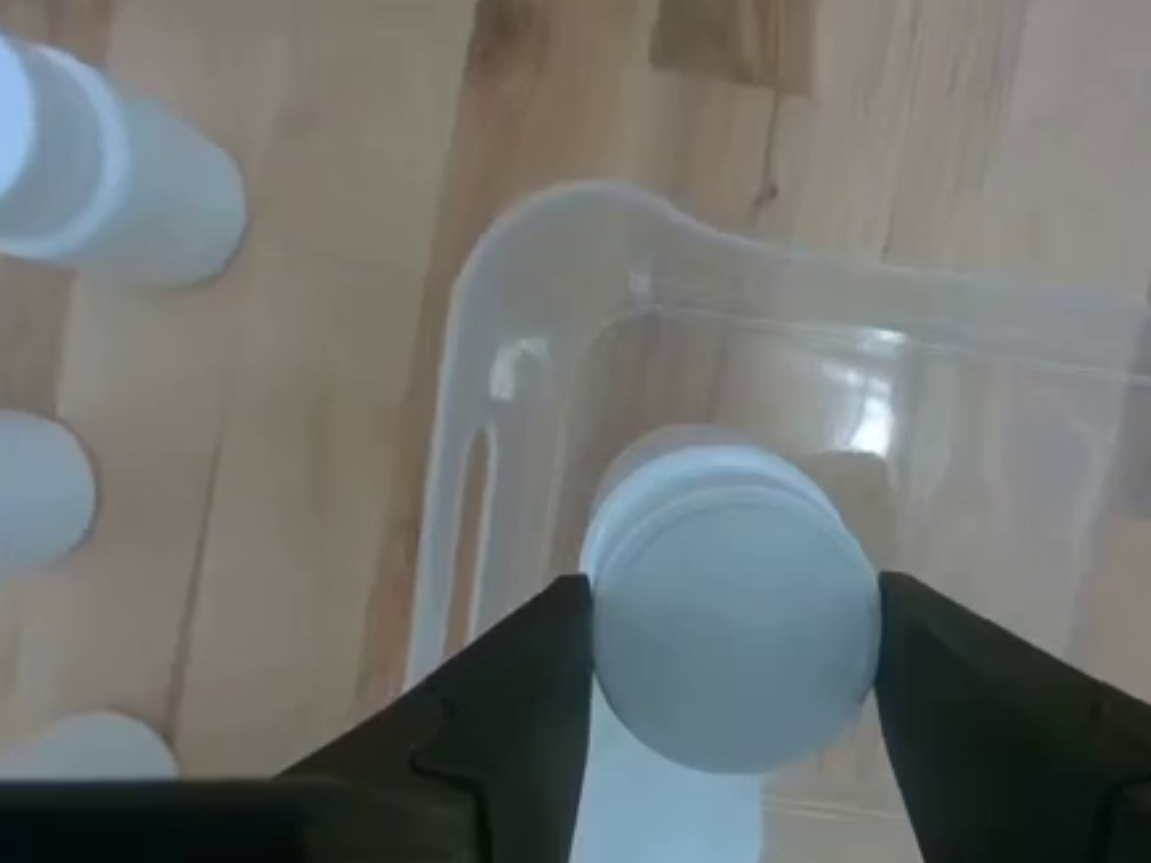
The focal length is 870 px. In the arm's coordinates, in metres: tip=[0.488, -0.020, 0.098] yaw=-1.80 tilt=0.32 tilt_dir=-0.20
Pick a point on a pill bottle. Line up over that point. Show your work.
Pill bottle: pixel (734, 628)
Where the gripper would land: (731, 611)
Gap right in the image ≈ -0.001 m
Gap up in the image ≈ -0.001 m
Image right, in the arm's axes = (cos(yaw), sin(yaw)) = (cos(-1.80), sin(-1.80)) = (-0.227, -0.974)
Image up, in the arm's axes = (-sin(yaw), cos(yaw)) = (0.974, -0.227)
Move = gap right × image right + gap up × image up = -0.001 × (-0.227, -0.974) + (-0.001) × (0.974, -0.227) = (-0.001, 0.001) m
New position = tip + move = (0.488, -0.020) + (-0.001, 0.001) = (0.487, -0.019) m
Length of the move = √((-0.001)² + 0.001²) = 0.001 m
Lined up to begin with (within 0.02 m)? 0.001 < 0.02, so yes
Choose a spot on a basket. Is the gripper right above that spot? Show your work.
Basket: pixel (1125, 350)
Where the gripper would land: (731, 611)
Gap right in the image ≈ 0.106 m
Gap up in the image ≈ 0.043 m
Image right, in the arm's axes = (cos(yaw), sin(yaw)) = (cos(-1.80), sin(-1.80)) = (-0.227, -0.974)
Image up, in the arm's axes = (-sin(yaw), cos(yaw)) = (0.974, -0.227)
Move = gap right × image right + gap up × image up = 0.106 × (-0.227, -0.974) + 0.043 × (0.974, -0.227) = (0.018, -0.113) m
New position = tip + move = (0.488, -0.020) + (0.018, -0.113) = (0.506, -0.133) m
Length of the move = √(0.018² + (-0.113)²) = 0.114 m
Lined up (within 0.02 m)? 0.114 ≥ 0.02, so no
